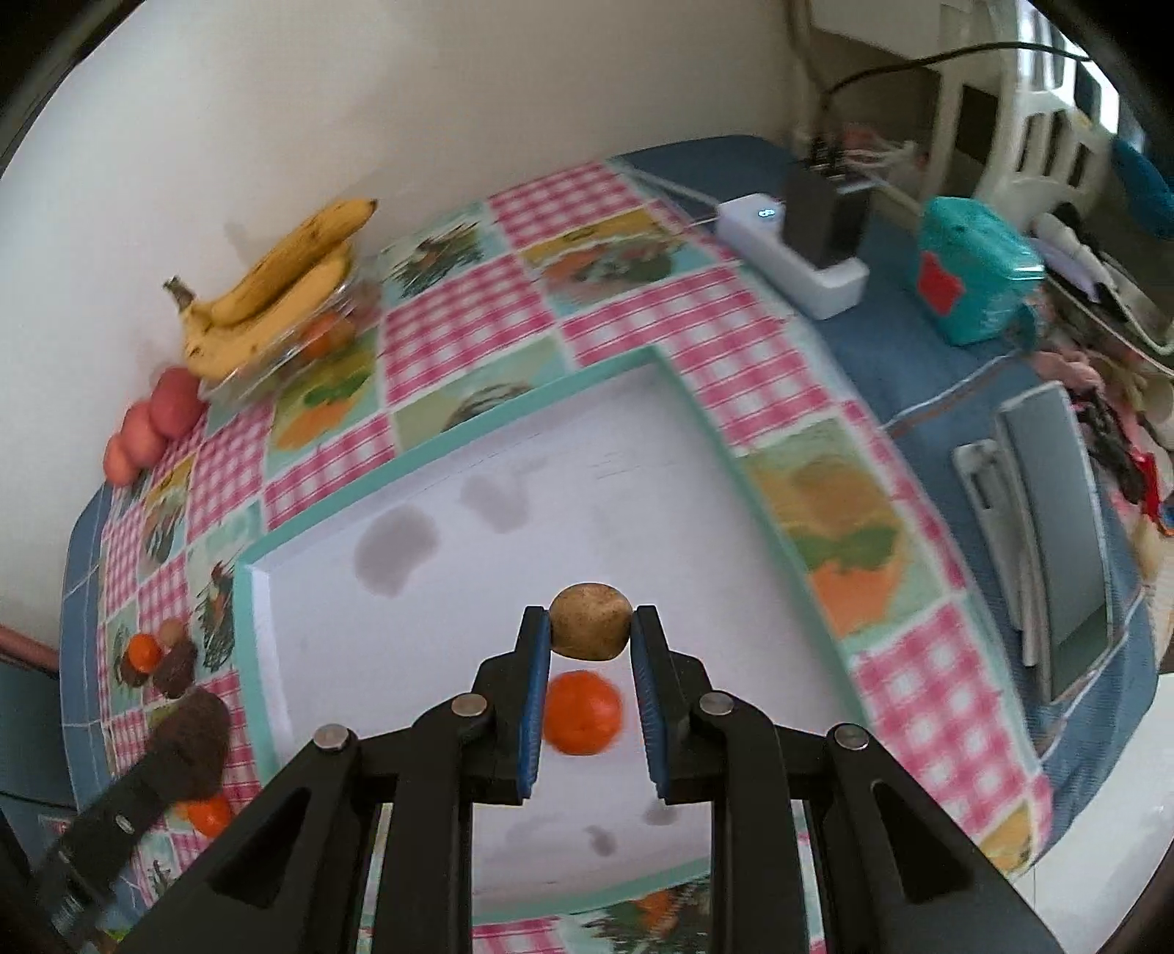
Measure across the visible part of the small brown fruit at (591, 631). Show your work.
Actual span ~ 2.2 cm
Edges: (591, 583), (591, 661)
Apparent span = 661 - 583 = 78 px
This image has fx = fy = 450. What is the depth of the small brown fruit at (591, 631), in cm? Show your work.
Depth = focal length * actual span / apparent span = 450 * 2.2 / 78 = 12.7 cm
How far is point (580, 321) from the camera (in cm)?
26.4
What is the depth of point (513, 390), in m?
0.257
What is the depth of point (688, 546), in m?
0.203
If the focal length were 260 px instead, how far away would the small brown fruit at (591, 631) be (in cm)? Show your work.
Depth = focal length * actual span / apparent span = 260 * 2.2 / 78 = 7.3 cm
